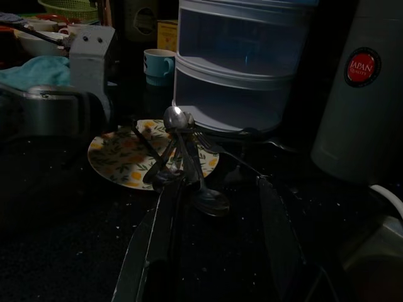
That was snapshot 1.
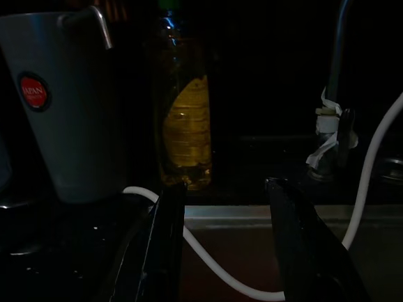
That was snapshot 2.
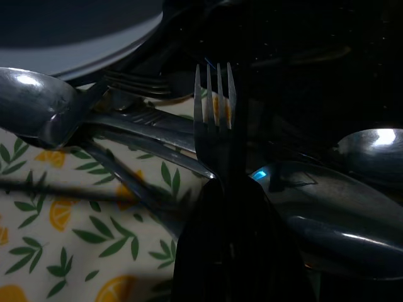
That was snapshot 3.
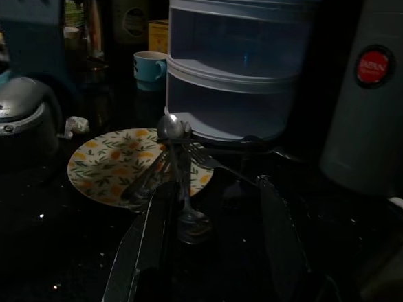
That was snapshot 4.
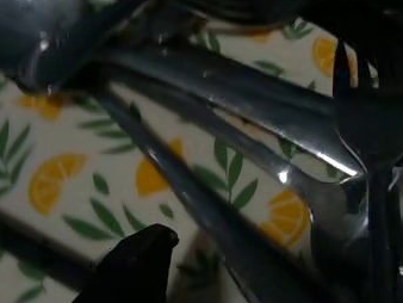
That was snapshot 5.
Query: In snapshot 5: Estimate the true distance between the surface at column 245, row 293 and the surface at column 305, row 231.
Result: 2.3 cm
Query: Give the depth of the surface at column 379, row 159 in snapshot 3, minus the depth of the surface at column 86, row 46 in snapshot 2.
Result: -19.7 cm
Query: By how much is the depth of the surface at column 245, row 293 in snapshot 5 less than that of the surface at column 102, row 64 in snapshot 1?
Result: 15.6 cm
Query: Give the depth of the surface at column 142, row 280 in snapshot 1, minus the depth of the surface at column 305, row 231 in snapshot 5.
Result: -6.5 cm
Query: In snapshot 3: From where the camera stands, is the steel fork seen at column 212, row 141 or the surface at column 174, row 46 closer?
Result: the steel fork seen at column 212, row 141
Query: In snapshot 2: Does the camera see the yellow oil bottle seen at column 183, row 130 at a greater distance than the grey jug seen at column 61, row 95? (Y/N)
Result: Y
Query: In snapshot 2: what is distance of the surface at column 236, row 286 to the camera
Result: 35.1 cm
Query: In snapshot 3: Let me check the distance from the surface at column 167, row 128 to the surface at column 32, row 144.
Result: 8.0 cm
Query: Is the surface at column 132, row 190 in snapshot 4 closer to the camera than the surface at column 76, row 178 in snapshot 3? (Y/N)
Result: N
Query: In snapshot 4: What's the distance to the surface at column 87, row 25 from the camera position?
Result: 65.3 cm
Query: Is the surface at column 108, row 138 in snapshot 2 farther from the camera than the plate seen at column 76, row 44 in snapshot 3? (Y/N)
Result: Y
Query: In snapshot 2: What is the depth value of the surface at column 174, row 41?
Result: 35.6 cm
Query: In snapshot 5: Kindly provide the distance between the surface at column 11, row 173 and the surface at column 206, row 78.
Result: 6.7 cm
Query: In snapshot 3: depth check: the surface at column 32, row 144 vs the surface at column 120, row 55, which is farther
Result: the surface at column 120, row 55
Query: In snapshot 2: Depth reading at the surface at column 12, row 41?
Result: 31.4 cm
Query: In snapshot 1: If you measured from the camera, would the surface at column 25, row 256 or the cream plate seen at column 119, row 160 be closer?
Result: the surface at column 25, row 256
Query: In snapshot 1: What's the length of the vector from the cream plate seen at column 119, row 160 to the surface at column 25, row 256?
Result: 16.1 cm
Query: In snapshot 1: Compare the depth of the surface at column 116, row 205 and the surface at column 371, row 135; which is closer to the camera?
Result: the surface at column 116, row 205
